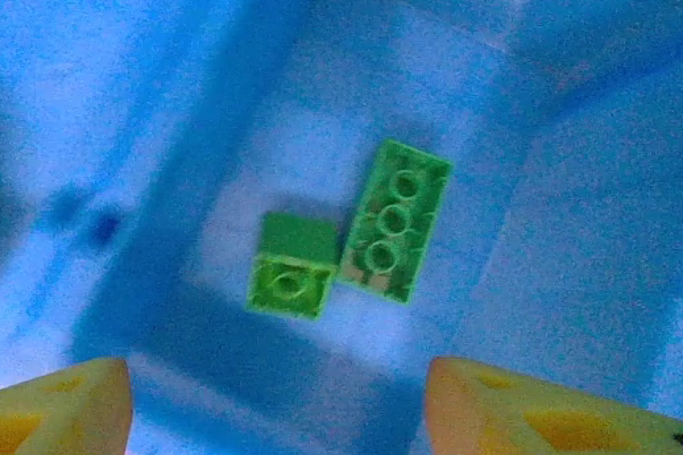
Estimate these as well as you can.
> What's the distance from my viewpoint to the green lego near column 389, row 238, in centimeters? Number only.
21.9
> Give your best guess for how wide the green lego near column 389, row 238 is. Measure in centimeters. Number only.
3.1
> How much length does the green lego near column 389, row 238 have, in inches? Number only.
2.5
